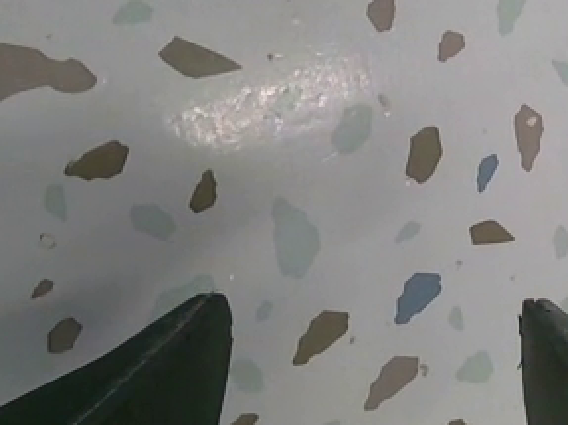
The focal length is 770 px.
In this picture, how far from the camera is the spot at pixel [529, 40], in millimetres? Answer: 220 millimetres
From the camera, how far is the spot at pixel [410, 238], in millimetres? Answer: 218 millimetres
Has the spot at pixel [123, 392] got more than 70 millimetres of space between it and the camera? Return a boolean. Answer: true
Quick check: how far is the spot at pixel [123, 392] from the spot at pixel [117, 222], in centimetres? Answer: 8.5 centimetres
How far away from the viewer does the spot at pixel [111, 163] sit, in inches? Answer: 7.0 inches
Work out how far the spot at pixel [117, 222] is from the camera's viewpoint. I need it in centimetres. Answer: 18.1 centimetres
